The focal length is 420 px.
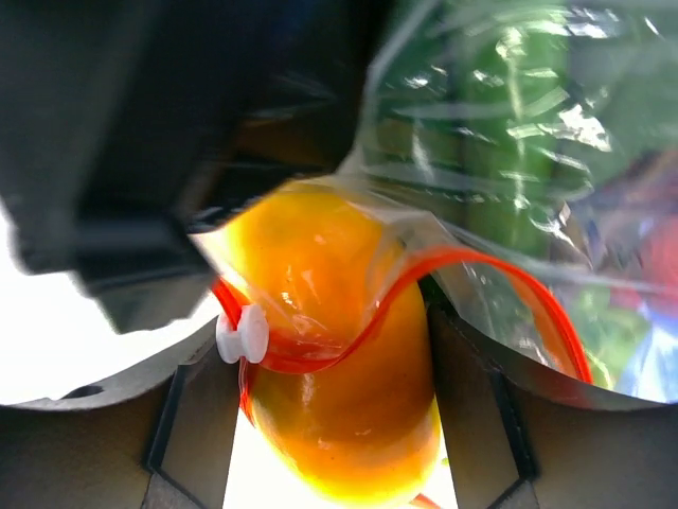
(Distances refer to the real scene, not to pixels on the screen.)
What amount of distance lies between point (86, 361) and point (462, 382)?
5.39 inches

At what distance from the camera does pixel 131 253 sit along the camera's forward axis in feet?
0.136

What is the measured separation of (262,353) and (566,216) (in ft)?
0.337

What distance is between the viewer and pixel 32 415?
0.144ft

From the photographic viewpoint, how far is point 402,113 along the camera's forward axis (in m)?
0.132

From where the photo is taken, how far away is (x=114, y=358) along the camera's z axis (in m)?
0.157

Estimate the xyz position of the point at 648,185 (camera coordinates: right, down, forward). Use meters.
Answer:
(0.096, -0.023, 0.129)

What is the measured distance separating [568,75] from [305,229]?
90mm

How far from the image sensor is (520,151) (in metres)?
0.126

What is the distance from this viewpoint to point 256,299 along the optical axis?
11.6 centimetres

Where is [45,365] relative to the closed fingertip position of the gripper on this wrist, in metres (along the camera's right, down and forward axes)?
(-0.109, 0.020, 0.003)

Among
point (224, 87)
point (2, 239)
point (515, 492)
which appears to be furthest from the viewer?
point (2, 239)

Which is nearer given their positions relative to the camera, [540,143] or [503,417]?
[503,417]

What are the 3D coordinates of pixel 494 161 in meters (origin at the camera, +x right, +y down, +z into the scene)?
(0.047, -0.030, 0.128)

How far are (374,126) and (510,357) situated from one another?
82mm

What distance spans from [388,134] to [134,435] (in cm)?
10.9

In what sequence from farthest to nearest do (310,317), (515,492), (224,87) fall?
(310,317)
(515,492)
(224,87)

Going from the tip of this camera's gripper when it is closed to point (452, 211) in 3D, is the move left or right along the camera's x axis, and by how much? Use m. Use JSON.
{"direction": "right", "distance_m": 0.038}

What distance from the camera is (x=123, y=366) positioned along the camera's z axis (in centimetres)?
15.8

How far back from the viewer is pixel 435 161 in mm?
134

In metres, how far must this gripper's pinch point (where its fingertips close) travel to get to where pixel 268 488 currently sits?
0.090

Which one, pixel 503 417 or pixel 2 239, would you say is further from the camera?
pixel 2 239

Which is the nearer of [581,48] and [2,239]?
[581,48]

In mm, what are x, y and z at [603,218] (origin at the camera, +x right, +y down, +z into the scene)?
(84, -13, 133)

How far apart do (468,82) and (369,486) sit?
0.401 feet

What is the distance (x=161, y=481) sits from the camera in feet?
0.246

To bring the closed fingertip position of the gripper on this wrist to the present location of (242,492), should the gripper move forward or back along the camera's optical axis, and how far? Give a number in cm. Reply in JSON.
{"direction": "forward", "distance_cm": 2.6}
